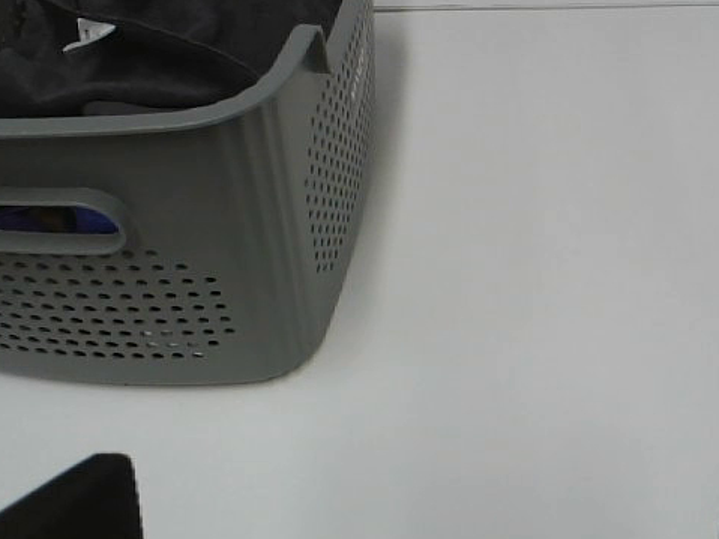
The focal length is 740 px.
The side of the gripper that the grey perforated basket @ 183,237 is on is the left.
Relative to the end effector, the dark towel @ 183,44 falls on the left.
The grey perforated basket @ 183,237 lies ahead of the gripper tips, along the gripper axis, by 21.2 cm.
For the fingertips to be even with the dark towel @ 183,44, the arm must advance 36.8 cm.
